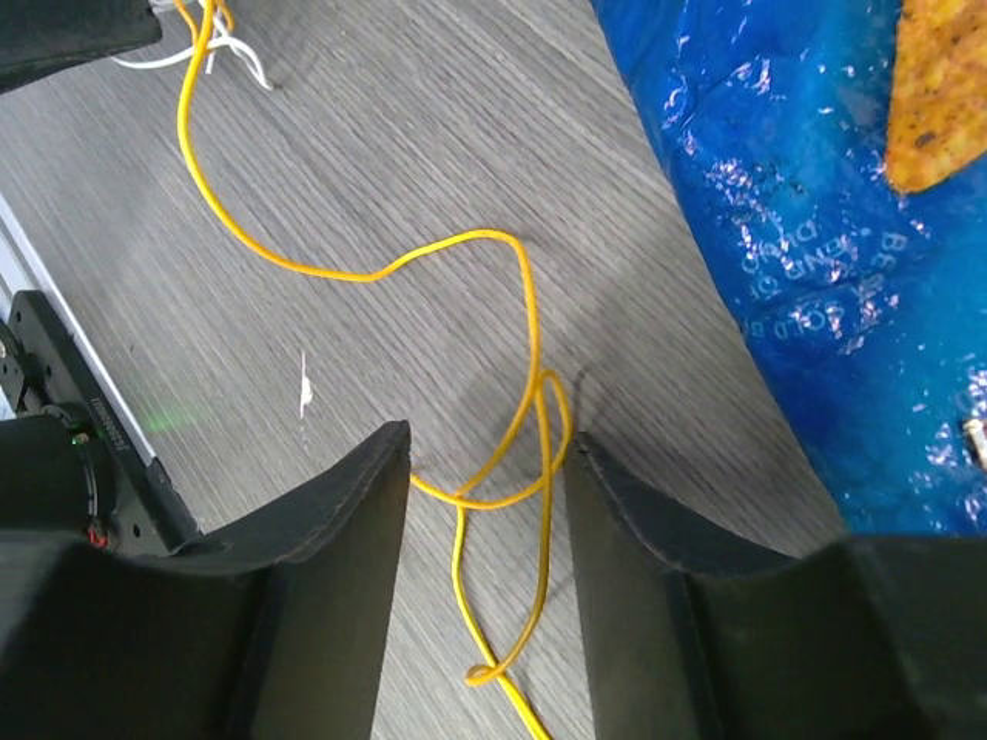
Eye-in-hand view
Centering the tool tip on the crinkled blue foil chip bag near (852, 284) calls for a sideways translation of 0.058 m right.
